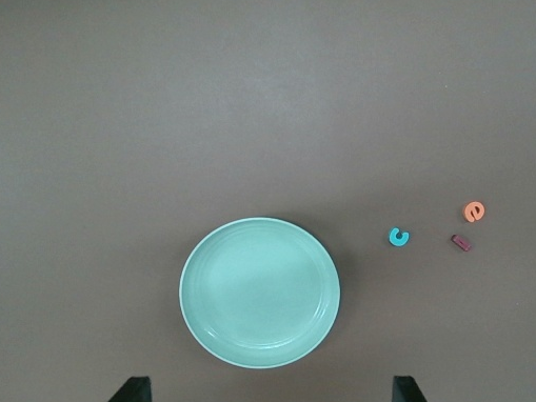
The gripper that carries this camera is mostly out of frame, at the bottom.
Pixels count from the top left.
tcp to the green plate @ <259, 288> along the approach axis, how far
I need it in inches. 14.1in forward.
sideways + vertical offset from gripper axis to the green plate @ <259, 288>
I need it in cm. Shift 4.1cm to the left and 4.4cm down.
